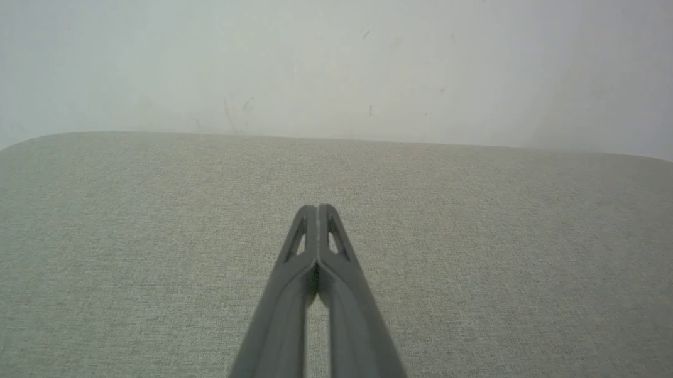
Which is closer: the surface at (464, 176), the surface at (454, 48)? the surface at (464, 176)
Which of these two is further from the camera: the surface at (373, 129), the surface at (327, 11)? the surface at (373, 129)
hey which is further back, the surface at (452, 365) or the surface at (383, 183) the surface at (383, 183)
Depth to the surface at (651, 60), please. Give it in centimetres. 55 cm
